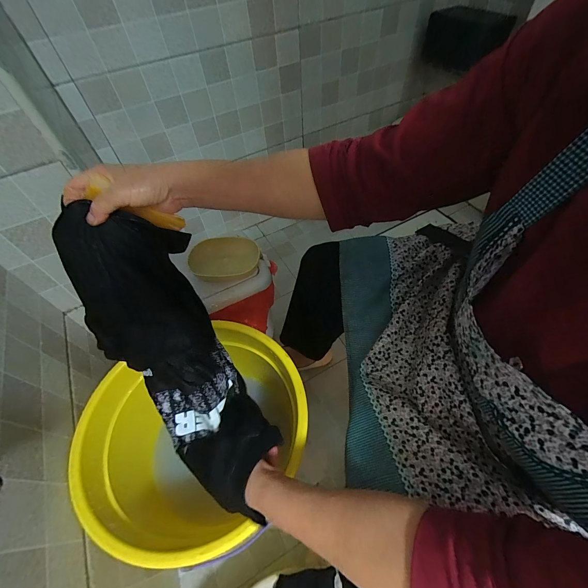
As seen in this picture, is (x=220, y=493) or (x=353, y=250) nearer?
(x=220, y=493)

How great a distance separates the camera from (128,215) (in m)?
0.353

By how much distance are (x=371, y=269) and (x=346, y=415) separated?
46.4 cm

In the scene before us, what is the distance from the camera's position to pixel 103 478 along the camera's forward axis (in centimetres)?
48.6

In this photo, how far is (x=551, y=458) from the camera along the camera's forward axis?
0.702ft

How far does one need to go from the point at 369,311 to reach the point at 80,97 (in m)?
0.859

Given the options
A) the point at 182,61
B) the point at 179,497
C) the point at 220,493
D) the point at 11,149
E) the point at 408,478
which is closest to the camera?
the point at 408,478

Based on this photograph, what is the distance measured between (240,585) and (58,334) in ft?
2.060

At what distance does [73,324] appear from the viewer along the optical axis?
26.87 inches

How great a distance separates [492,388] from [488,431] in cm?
11.7

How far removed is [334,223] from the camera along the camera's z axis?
388 millimetres

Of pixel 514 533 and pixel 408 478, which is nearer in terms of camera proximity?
pixel 514 533

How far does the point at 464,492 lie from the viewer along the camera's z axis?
307 mm

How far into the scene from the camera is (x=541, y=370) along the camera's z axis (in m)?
0.216

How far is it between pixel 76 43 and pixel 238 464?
933mm

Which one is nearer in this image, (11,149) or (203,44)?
(11,149)

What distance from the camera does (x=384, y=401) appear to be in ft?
1.261

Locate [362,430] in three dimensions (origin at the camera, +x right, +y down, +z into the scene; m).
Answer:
(0.089, 0.177, 0.381)

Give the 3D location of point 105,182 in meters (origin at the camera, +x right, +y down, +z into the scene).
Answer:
(-0.212, -0.126, 0.329)

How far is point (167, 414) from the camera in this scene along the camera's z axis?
414 millimetres

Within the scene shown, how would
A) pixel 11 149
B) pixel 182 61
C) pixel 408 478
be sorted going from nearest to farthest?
pixel 408 478
pixel 11 149
pixel 182 61

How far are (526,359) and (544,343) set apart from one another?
0.019m

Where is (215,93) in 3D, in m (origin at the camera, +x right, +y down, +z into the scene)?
(-0.231, -0.589, 0.859)
